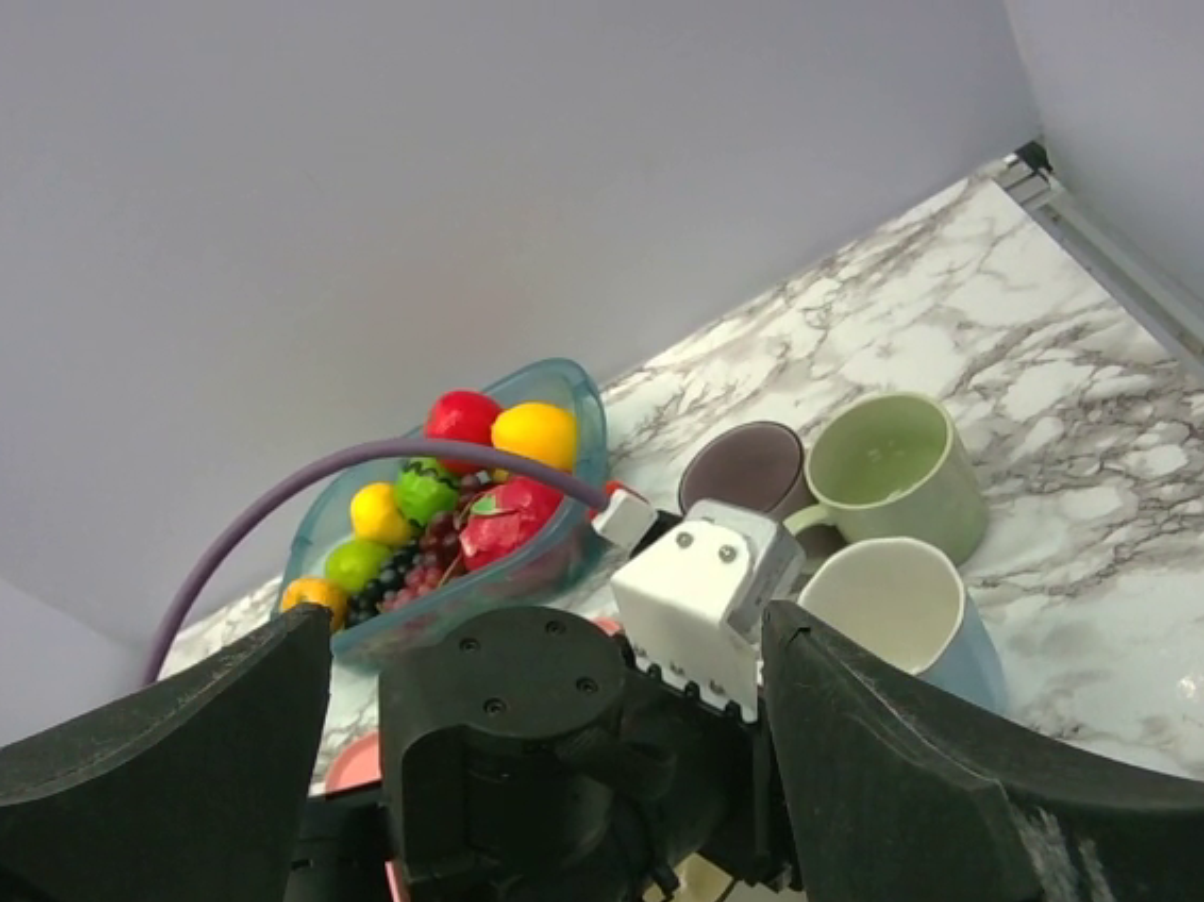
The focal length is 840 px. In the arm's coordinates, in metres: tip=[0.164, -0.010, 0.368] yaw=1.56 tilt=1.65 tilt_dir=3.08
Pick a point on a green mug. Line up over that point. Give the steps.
Green mug: at (885, 469)
Spot straight below the gripper: below the image
Error right in the image: about 0.035 m
Error up in the image: about 0.309 m
Image right, in the arm's axes = (cos(yaw), sin(yaw)) = (cos(1.56), sin(1.56)) = (0.011, 1.000)
Image up, in the arm's axes = (-sin(yaw), cos(yaw)) = (-1.000, 0.011)
Move = error right * image right + error up * image up = 0.035 * (0.011, 1.000) + 0.309 * (-1.000, 0.011) = (-0.309, 0.038) m
New position = tip + move = (0.164, -0.010) + (-0.309, 0.038) = (-0.145, 0.028) m
Length of the move = sqrt((-0.309)^2 + 0.038^2) = 0.311 m
Lined up before the move (within 0.02 m)? 0.311 >= 0.02, so no
